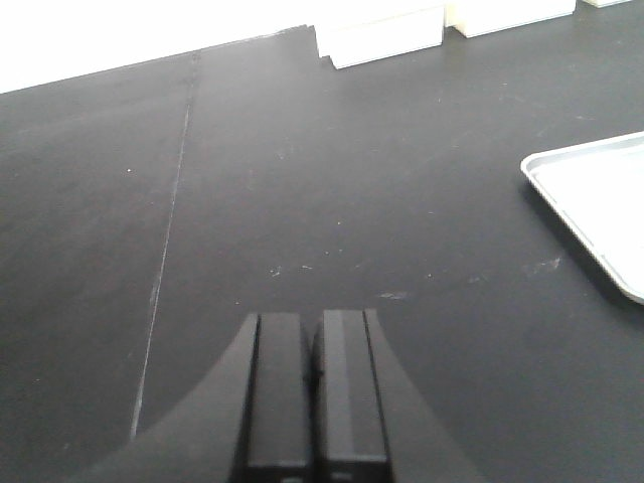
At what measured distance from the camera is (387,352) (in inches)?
3.80

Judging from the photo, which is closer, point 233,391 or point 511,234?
point 233,391

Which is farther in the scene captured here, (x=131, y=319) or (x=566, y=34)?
(x=566, y=34)

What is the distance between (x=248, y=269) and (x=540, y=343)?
0.185 meters

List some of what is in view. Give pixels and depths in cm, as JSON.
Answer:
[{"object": "silver tray", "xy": [600, 201], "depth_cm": 32.0}]

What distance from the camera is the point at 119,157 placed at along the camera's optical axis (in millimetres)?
515

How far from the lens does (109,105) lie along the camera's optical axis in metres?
0.638

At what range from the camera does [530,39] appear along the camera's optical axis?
1.806 ft

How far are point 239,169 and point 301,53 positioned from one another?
0.273m

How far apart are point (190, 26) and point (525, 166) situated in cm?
56.6

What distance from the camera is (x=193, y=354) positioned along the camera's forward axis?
0.292 metres

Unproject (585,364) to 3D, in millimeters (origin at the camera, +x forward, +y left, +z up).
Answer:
(241, -132, -70)

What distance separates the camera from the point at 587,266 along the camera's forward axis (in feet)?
0.942

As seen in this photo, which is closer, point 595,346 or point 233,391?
point 233,391

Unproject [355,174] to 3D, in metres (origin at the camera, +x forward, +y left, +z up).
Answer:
(0.407, -0.036, 0.037)

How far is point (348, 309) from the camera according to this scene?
0.976 feet

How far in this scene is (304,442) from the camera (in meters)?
0.077

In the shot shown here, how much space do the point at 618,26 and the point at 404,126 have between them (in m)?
0.290
